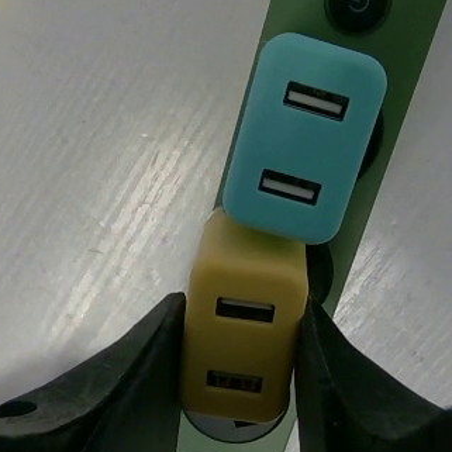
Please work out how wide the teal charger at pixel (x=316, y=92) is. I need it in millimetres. 25mm
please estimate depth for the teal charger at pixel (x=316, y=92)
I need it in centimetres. 10.5cm
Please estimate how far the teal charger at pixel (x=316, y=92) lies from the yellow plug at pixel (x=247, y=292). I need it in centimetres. 4.4cm
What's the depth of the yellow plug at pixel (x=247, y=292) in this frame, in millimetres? 119mm
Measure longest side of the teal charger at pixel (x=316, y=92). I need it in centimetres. 3.9cm
